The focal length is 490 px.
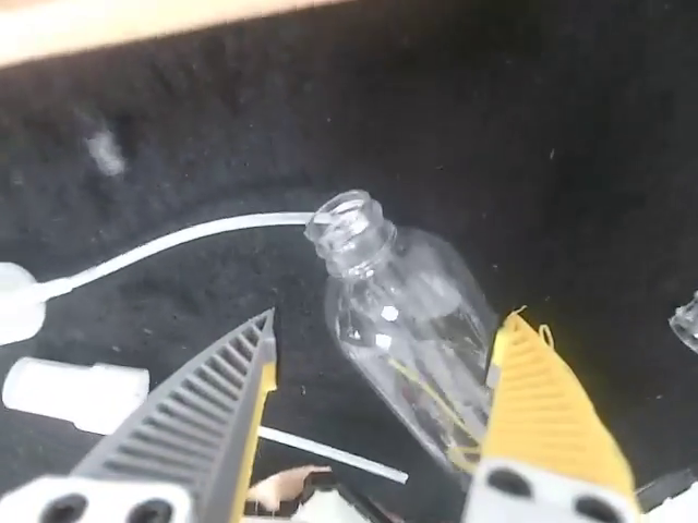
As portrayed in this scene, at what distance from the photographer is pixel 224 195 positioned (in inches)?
6.34

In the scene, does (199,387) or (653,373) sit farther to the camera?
(653,373)

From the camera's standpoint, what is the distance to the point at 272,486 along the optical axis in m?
0.217

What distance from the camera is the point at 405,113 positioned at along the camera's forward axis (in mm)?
151

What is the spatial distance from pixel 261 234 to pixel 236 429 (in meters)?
0.083

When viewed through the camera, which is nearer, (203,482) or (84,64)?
(203,482)

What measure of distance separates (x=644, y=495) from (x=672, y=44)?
18.0 cm

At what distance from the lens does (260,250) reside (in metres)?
0.169

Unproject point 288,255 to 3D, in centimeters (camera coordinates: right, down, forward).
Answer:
(-2.1, -0.2, 17.0)

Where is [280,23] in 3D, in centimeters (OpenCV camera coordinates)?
(-1.9, -6.7, 13.9)

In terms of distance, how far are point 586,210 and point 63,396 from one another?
0.201 meters

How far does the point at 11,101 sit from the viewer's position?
0.149m

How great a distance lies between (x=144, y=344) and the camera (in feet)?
0.613

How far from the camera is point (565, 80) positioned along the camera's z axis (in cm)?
14.7

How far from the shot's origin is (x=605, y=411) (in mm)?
197

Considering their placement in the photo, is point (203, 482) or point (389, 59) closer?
point (203, 482)

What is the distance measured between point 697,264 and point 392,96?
12.1 centimetres
